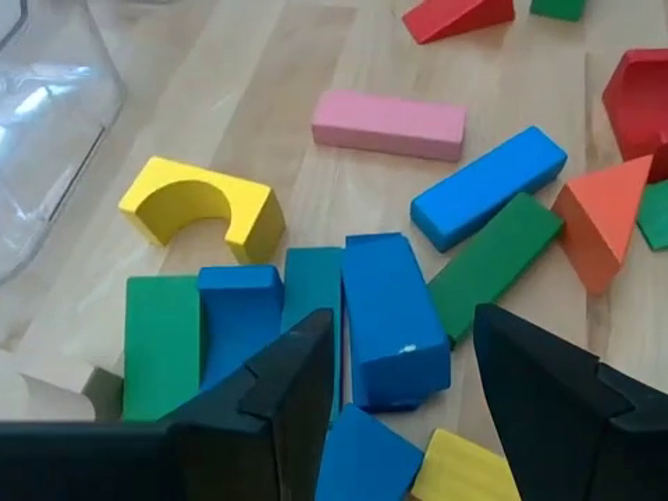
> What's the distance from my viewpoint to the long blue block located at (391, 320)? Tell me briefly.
The long blue block located at (391, 320) is at a depth of 15.1 cm.
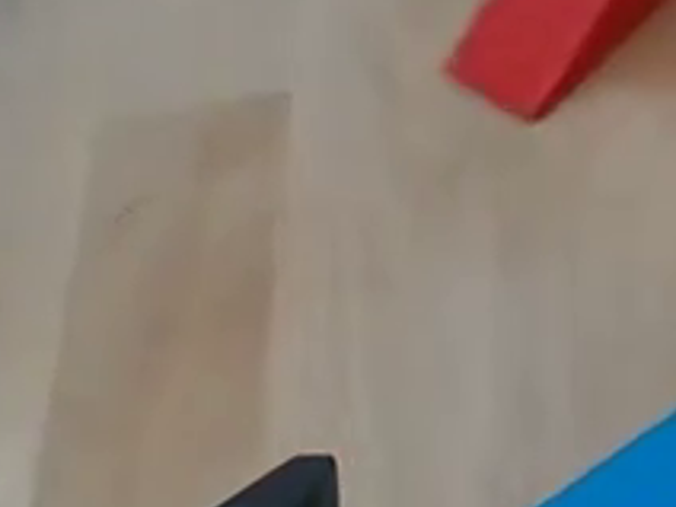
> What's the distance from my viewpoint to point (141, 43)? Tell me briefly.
Point (141, 43) is at a depth of 27.7 cm.
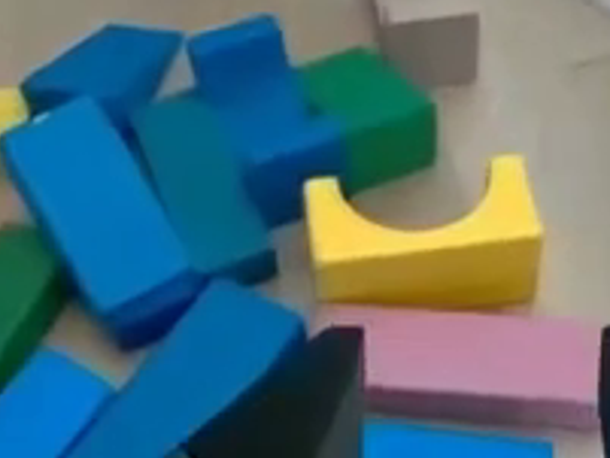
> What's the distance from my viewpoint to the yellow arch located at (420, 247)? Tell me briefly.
The yellow arch located at (420, 247) is at a depth of 25.4 cm.
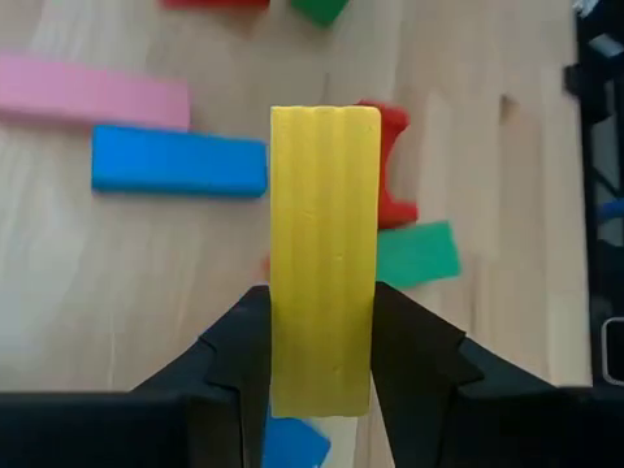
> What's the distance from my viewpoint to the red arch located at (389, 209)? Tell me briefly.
The red arch located at (389, 209) is at a depth of 20.9 cm.
